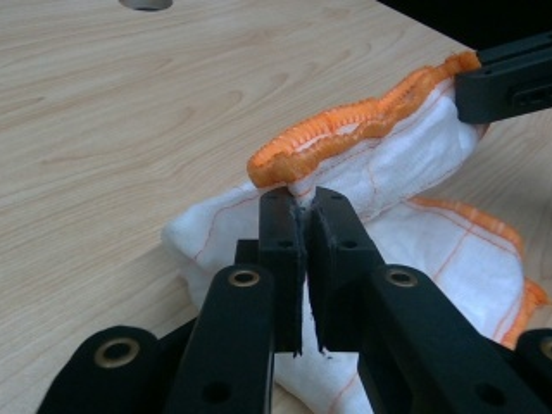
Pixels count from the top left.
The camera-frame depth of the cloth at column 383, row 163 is 12 centimeters.
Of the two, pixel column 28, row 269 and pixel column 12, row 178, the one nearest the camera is pixel column 28, row 269.
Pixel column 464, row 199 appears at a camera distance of 24 centimeters.
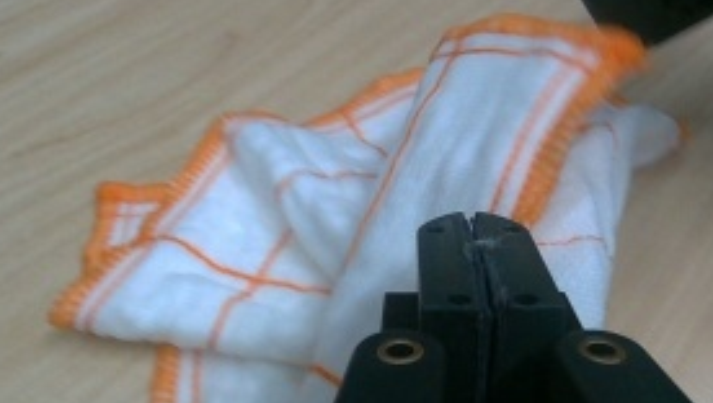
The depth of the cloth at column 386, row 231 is 12 centimeters.
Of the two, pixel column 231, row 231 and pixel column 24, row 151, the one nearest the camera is pixel column 231, row 231.
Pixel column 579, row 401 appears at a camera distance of 6 centimeters.
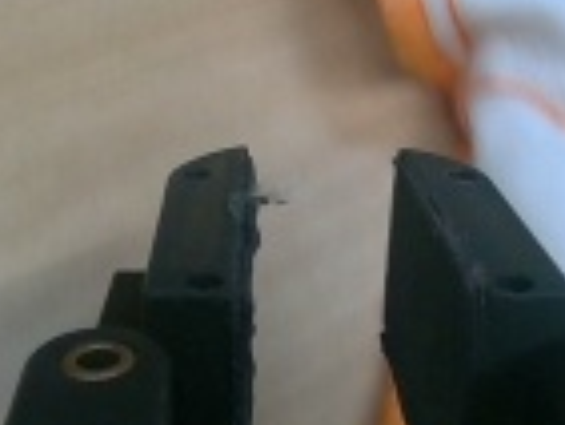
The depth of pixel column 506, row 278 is 8 centimeters.
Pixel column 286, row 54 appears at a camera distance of 17 centimeters.
